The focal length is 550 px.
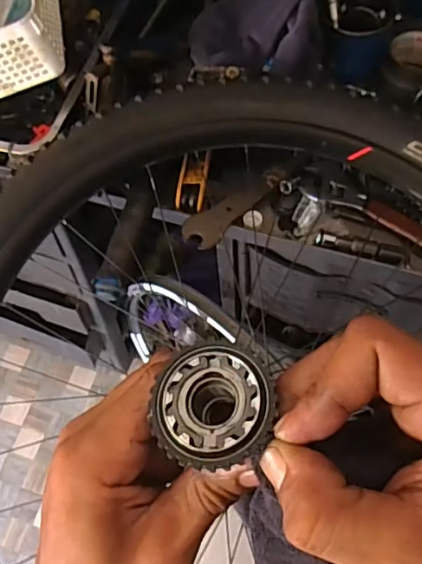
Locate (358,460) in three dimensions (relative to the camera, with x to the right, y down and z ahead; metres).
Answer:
(0.053, 0.064, 0.201)

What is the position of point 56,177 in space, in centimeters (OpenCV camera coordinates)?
(-16.8, -11.4, 60.6)

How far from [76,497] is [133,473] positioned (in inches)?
0.93

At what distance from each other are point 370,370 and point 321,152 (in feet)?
1.544

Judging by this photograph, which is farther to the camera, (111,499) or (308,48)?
(308,48)

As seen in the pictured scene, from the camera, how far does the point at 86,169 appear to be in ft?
2.005

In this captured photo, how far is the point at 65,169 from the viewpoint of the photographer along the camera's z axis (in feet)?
1.987

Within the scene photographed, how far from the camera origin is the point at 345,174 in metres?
0.691

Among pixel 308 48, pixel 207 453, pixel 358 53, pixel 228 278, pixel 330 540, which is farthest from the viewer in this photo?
pixel 228 278

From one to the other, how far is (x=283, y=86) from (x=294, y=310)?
35.3 cm

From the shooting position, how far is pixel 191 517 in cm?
22.0

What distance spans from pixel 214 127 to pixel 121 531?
0.478 meters

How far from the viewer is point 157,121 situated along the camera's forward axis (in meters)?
0.606

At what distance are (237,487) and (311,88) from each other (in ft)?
1.604

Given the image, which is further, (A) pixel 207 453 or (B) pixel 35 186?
(B) pixel 35 186

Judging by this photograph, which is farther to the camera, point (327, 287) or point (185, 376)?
point (327, 287)

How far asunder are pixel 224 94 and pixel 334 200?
7.41 inches

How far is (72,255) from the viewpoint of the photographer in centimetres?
97.6

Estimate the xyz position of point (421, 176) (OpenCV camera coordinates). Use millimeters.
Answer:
(225, -112, 590)

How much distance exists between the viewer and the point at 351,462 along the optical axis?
201 mm

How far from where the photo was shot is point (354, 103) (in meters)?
0.595

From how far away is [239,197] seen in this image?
0.688 m

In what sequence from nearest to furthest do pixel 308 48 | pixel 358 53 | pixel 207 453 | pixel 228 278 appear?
1. pixel 207 453
2. pixel 308 48
3. pixel 358 53
4. pixel 228 278
